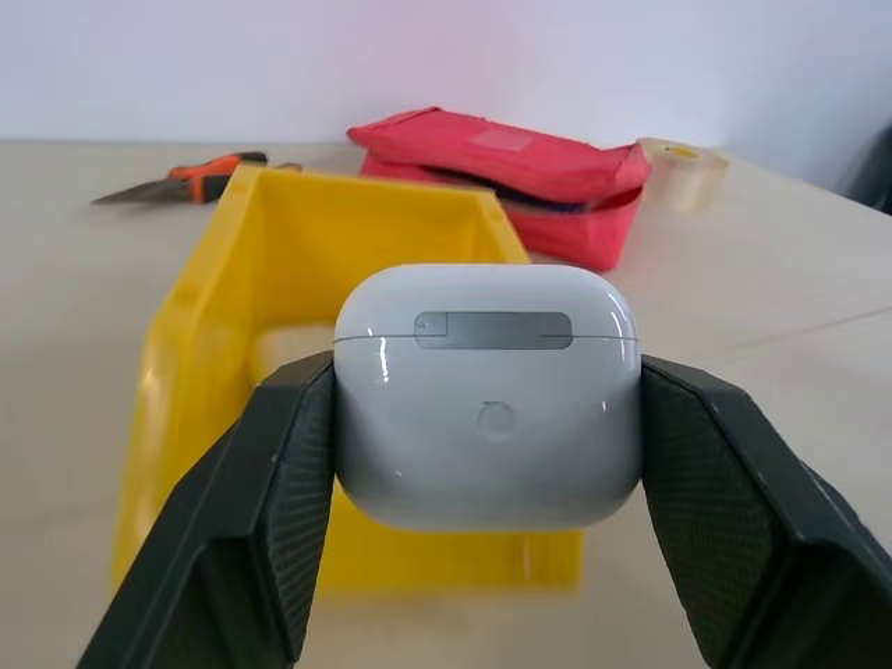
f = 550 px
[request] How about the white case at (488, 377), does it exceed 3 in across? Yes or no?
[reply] No
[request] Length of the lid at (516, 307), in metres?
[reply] 0.045 m
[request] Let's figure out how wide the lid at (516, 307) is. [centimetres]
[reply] 1.4 cm
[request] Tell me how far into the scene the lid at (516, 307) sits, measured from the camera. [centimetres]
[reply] 8.6 cm
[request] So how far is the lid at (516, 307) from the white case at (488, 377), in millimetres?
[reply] 12 mm
